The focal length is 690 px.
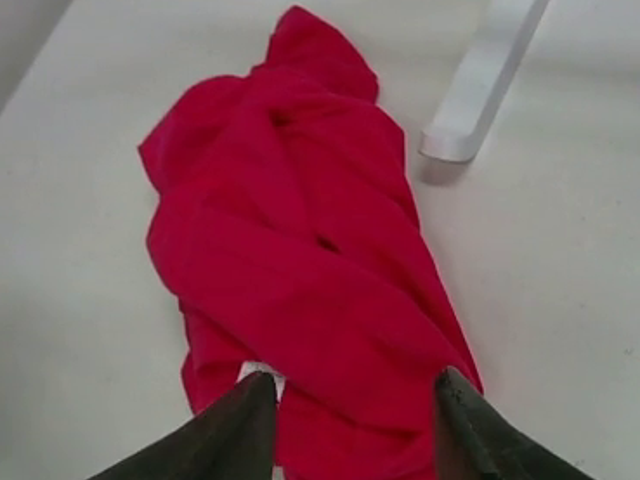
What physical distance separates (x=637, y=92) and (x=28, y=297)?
48.4cm

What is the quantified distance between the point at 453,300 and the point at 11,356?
368 millimetres

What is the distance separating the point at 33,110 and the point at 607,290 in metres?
0.59

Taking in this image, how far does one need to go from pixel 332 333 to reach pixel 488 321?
0.09m

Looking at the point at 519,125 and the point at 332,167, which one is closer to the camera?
the point at 332,167

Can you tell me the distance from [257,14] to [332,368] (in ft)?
1.21

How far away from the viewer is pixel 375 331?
0.35 metres

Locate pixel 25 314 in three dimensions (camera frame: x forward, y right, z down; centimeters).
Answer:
(57.4, -23.9, 6.2)

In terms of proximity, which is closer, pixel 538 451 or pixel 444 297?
pixel 538 451

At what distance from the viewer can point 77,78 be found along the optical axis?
703 millimetres

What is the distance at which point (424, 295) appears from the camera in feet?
1.18

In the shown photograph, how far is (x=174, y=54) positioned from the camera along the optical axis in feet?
2.10

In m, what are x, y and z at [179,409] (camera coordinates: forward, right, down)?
(0.451, -0.092, 0.112)

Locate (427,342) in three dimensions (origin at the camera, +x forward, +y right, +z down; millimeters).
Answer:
(337, 54, 51)

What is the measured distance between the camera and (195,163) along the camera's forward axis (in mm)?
433

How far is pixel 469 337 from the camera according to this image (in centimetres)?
37.6

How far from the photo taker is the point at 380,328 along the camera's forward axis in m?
0.34

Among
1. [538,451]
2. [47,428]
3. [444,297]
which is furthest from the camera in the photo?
[47,428]

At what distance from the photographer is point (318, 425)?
36.0 centimetres

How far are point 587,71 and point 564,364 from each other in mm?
189

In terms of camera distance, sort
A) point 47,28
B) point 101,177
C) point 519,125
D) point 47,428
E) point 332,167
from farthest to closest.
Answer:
1. point 47,28
2. point 101,177
3. point 47,428
4. point 519,125
5. point 332,167

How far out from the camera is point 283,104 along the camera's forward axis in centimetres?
41.8

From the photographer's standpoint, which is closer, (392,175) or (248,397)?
(248,397)
